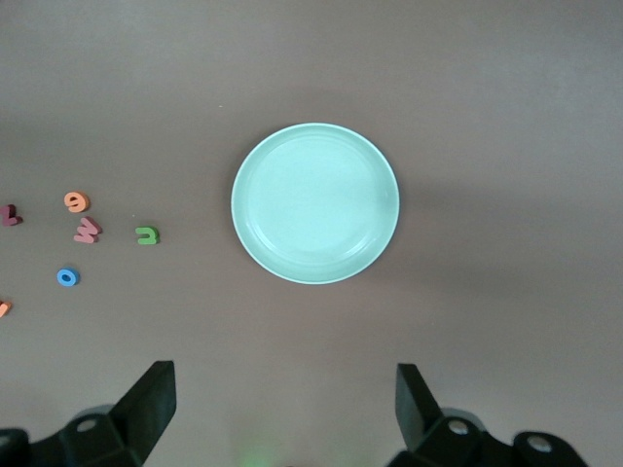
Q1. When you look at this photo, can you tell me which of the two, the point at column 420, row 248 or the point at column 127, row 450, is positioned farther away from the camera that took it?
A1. the point at column 420, row 248

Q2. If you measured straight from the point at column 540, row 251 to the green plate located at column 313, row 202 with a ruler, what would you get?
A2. 306 mm

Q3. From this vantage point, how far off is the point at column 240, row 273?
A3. 505 mm

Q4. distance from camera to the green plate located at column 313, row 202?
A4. 465 mm

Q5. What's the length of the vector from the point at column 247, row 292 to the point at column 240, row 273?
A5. 29 mm

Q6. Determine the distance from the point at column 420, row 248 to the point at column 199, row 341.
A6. 337 mm

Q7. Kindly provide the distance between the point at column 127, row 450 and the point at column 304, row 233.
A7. 392 mm

